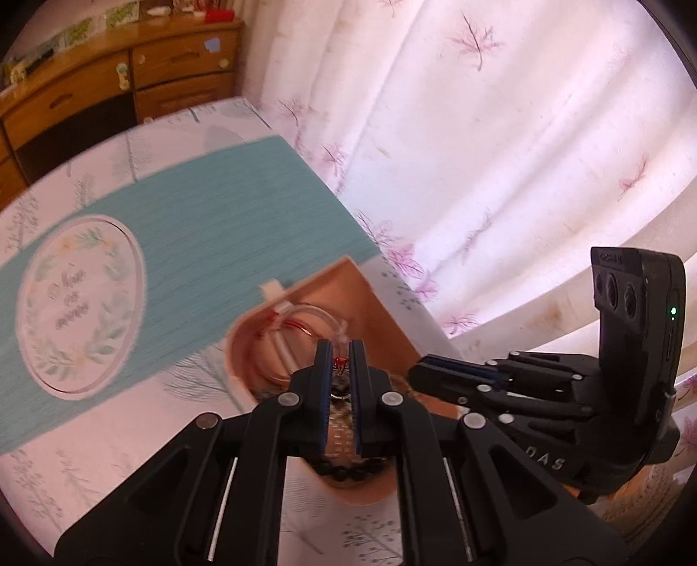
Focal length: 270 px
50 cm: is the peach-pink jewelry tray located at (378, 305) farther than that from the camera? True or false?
false

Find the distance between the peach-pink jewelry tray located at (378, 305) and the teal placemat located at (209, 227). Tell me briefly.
About 18.8 cm.

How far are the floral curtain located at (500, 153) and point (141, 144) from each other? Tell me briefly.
Somewhere around 48.5 cm.

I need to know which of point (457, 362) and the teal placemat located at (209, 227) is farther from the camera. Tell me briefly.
The teal placemat located at (209, 227), it's more distant.

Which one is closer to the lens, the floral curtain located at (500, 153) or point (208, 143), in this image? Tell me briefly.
The floral curtain located at (500, 153) is the nearer one.

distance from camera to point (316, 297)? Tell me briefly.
The camera is 25.1 cm from point (316, 297).

